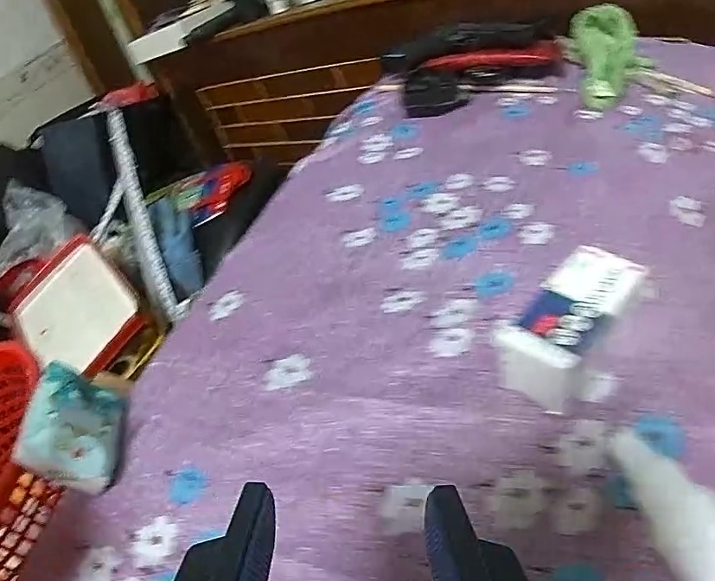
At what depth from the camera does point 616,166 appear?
1.180ft

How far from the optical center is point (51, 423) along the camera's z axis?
24.5 centimetres

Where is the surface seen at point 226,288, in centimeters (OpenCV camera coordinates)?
(-9.1, -0.3, 36.6)

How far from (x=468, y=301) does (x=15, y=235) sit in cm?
101.7

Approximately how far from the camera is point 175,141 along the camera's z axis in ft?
3.97

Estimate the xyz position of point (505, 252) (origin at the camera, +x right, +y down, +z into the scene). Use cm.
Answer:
(9.0, -2.4, 31.7)

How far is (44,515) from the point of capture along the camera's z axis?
0.26 m

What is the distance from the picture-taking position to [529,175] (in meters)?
0.38

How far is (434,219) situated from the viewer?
1.194 ft

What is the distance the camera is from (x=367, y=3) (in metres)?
0.79

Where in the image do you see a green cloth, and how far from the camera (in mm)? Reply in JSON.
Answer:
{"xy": [608, 50], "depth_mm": 461}

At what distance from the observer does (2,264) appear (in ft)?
3.09

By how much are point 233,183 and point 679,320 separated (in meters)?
0.92

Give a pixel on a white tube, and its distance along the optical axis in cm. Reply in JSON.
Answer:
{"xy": [699, 534], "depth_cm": 13.7}

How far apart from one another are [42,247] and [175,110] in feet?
1.52

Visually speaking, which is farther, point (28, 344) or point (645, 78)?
point (28, 344)

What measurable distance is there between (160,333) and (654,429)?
0.75 meters

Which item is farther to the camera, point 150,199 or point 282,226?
point 150,199

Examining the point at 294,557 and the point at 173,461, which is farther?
the point at 173,461
